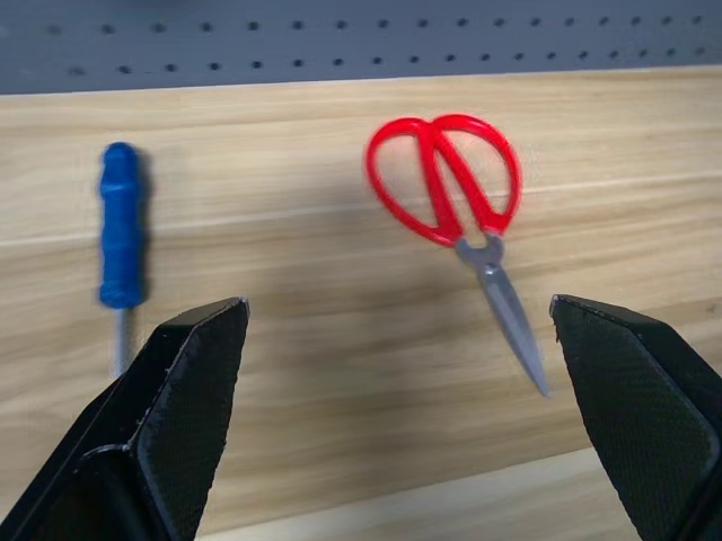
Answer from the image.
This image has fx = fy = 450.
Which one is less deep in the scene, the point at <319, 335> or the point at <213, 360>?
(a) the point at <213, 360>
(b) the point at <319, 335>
a

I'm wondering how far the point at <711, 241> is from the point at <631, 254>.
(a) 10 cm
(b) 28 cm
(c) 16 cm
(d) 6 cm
d

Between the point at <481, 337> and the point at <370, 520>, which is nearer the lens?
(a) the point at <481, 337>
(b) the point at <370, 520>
b

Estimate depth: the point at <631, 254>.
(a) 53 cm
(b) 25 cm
b

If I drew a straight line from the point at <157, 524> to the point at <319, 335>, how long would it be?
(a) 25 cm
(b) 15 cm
b

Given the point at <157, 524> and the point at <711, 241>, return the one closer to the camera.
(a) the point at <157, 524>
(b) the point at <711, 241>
a

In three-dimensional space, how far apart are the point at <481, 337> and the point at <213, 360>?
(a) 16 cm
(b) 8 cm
a

